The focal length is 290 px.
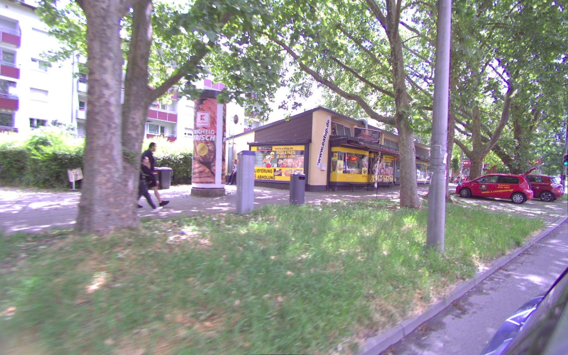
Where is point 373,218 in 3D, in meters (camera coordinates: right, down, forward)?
(2.20, 1.01, 6.90)

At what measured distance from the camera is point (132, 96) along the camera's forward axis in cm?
505

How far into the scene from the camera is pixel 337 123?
17794mm

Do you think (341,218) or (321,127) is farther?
(321,127)

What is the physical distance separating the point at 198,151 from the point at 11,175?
33.1 ft

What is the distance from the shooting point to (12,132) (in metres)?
14.4

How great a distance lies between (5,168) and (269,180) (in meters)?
13.0

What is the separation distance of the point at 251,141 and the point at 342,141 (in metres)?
5.55

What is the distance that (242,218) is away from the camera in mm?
6711

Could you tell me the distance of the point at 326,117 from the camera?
53.0 ft

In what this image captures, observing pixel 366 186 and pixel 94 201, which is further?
pixel 366 186

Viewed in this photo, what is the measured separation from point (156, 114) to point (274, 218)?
32449mm

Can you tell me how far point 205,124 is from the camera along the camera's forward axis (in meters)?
11.9

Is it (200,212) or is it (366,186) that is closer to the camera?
(200,212)

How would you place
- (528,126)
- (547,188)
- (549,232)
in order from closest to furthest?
(549,232), (547,188), (528,126)

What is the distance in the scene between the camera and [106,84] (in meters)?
4.34

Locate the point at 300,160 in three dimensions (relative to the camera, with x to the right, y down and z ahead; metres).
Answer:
(1.09, -0.70, 15.92)

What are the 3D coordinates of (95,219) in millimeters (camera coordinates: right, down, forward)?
(-2612, 609, 4140)

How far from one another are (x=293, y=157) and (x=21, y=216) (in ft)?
38.5

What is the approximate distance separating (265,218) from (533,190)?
19.4m

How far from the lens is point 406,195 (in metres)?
9.49

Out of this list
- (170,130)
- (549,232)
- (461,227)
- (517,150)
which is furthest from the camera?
(170,130)

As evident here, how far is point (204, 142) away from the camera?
39.1 feet
